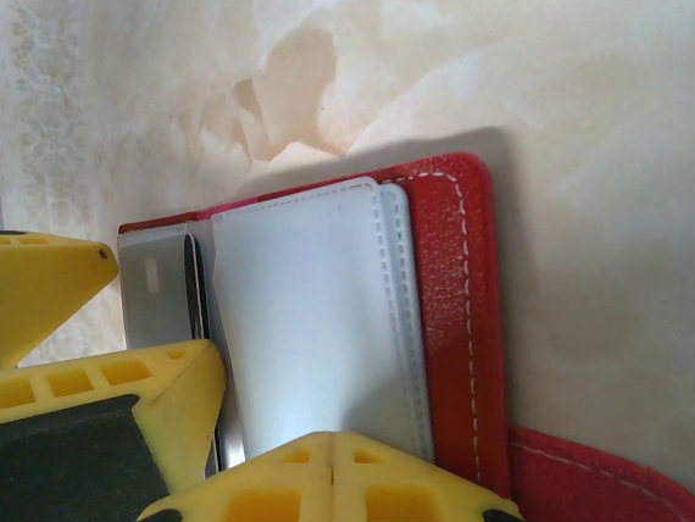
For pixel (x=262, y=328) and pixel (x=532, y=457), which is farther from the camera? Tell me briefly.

Pixel (x=262, y=328) is more distant.

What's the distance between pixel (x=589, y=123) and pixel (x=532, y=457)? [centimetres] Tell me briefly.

It comes to 4.7 cm.

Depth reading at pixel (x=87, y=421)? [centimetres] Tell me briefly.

Its depth is about 8.7 cm.

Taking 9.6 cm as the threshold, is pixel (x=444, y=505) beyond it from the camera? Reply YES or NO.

NO

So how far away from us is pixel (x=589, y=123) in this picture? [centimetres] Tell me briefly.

I'd say 6.2 cm.

